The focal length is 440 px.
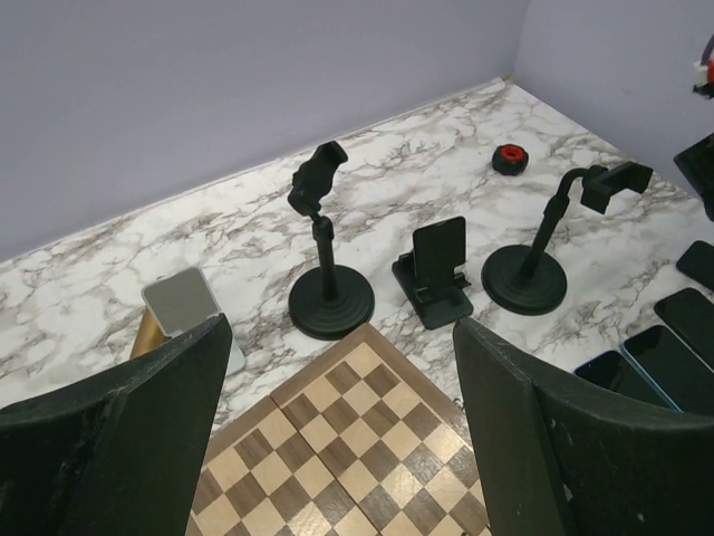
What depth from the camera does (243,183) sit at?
0.733 m

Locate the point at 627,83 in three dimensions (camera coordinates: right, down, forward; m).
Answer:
(0.470, -0.334, 0.760)

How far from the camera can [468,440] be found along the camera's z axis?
1.454ft

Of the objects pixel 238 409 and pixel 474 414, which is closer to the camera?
pixel 474 414

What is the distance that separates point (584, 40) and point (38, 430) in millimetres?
975

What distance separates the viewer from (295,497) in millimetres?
412

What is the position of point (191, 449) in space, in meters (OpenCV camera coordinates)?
(-0.045, 0.047, 0.116)

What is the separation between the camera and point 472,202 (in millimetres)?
697

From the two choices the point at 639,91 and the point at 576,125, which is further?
the point at 576,125

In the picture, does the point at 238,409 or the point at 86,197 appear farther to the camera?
the point at 86,197

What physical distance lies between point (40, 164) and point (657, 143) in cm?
97.1

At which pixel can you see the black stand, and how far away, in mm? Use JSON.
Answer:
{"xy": [433, 299], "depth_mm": 565}

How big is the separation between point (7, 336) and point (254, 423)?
364 mm

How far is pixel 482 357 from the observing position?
0.116 m

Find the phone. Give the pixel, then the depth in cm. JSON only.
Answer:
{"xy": [616, 374], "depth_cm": 50.1}

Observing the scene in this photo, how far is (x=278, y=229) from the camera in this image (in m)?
0.665

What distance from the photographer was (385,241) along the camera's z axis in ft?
2.123

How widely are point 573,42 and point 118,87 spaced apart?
78.3 centimetres

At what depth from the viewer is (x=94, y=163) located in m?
0.619
